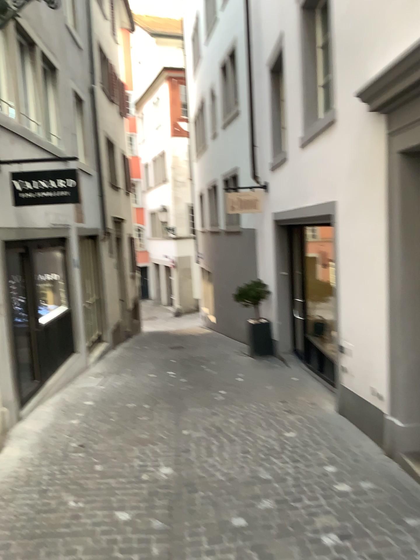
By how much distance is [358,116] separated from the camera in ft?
13.2

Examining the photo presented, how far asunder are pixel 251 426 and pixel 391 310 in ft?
6.38

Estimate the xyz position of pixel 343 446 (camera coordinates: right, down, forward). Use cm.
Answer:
(115, 145, 405)

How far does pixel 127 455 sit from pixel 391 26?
4.01 m

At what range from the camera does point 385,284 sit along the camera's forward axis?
371 cm

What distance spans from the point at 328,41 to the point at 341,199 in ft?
5.17

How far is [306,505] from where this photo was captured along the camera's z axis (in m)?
3.11

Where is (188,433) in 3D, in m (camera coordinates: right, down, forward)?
(-0.23, 1.55, 4.68)

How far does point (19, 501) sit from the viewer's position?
3361 millimetres

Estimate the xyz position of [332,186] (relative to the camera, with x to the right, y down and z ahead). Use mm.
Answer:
(1209, -918, 4652)

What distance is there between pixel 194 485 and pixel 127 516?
60cm

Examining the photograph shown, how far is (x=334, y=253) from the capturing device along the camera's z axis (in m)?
4.80

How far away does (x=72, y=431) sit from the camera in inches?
191

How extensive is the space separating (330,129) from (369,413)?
9.00 ft

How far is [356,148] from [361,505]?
9.29 ft

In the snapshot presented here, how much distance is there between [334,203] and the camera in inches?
182

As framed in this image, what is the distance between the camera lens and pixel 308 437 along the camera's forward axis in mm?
4328

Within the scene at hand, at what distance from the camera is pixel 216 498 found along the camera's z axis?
10.8 ft
